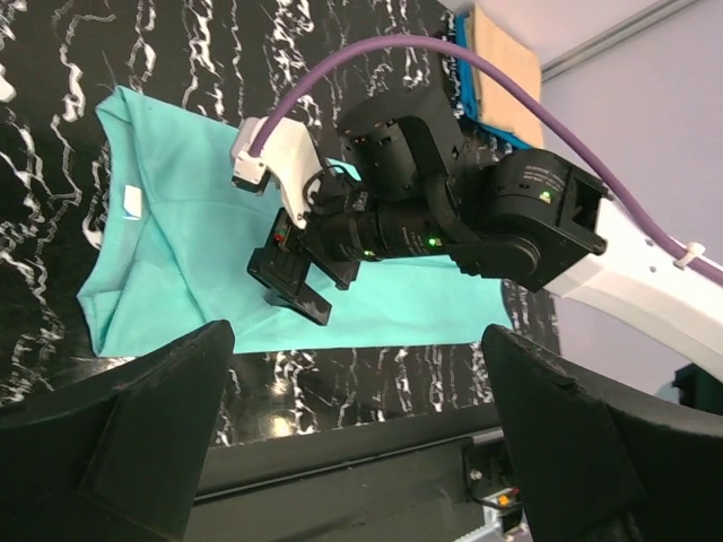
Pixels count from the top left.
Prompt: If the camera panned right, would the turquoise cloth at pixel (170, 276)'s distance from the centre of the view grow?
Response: yes

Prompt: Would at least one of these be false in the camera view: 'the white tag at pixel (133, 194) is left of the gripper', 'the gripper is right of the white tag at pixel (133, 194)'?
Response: no

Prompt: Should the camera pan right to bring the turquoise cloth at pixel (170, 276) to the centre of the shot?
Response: no

